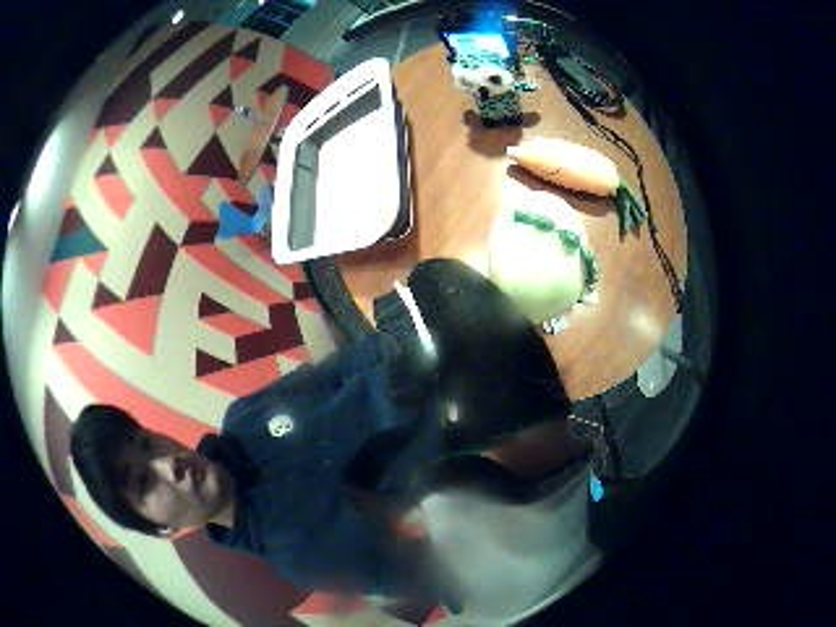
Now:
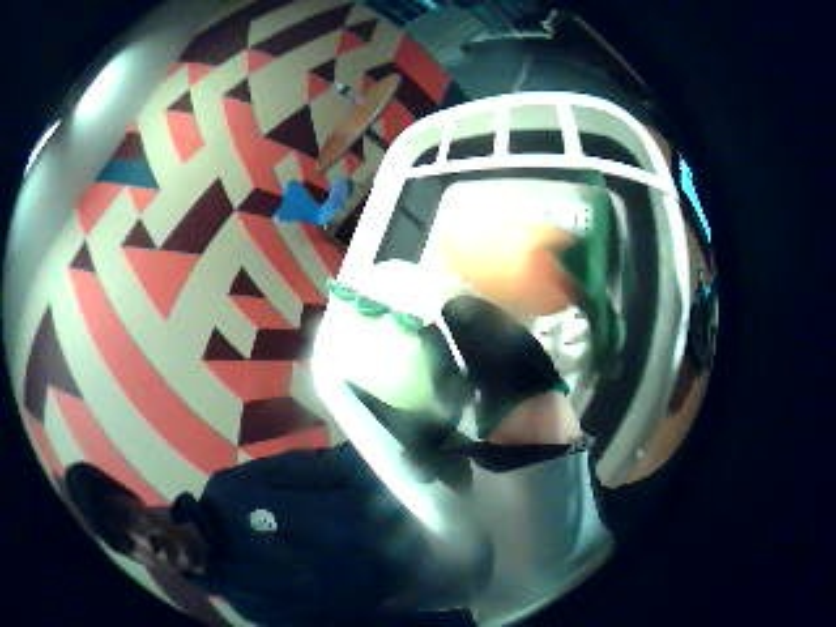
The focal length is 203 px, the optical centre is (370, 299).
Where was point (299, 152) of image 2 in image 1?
[219, 178]
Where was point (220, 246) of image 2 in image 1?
[177, 281]
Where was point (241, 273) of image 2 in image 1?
[203, 297]
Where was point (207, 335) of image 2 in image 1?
[193, 357]
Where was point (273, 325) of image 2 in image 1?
[247, 331]
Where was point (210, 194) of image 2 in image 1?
[153, 239]
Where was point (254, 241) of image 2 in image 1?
[205, 267]
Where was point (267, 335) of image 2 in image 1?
[245, 340]
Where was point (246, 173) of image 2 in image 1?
[179, 211]
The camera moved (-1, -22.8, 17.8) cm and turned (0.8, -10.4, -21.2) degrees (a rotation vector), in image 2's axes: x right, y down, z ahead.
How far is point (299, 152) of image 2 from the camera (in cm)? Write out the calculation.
Match in image 1: (219, 178)
Lens distortion: too large to triangulate
Depth ≈ 158.0 cm
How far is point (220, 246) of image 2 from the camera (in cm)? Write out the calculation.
Match in image 1: (177, 281)
Lens distortion: too large to triangulate
Depth ≈ 122.5 cm
